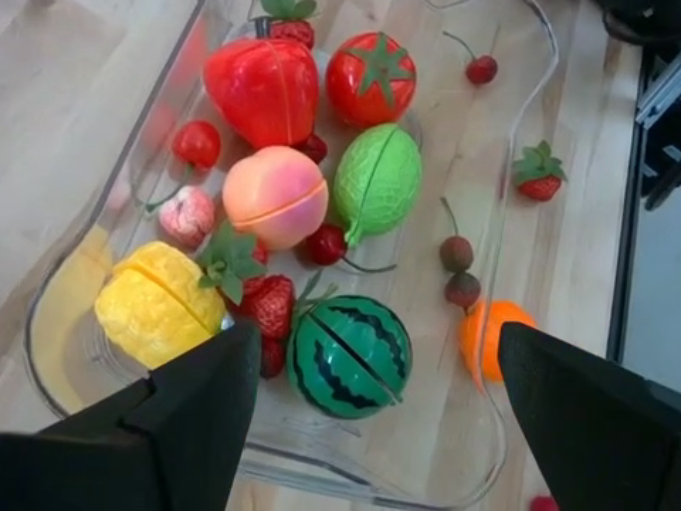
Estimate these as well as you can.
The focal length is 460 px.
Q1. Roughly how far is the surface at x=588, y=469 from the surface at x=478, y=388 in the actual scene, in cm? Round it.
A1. 24

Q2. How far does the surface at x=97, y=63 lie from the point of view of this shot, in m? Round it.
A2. 0.24

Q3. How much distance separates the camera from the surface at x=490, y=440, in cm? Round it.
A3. 30

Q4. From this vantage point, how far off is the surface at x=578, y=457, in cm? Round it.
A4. 8

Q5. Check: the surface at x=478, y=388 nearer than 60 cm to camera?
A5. Yes.

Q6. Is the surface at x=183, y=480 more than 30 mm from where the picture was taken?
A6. Yes.

